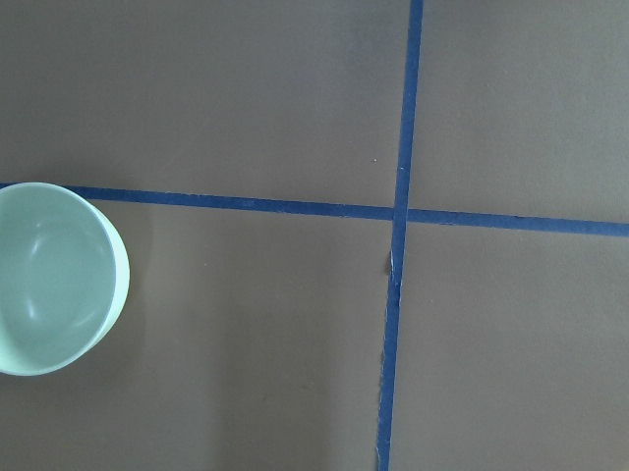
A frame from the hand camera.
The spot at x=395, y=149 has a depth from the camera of 355 millimetres.
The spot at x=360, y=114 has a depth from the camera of 360 millimetres.
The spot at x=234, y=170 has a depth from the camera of 367 millimetres.
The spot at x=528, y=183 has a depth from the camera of 344 millimetres.
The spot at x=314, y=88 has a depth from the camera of 365 millimetres.
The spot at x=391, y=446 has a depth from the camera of 341 millimetres.
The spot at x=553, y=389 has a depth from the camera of 333 millimetres.
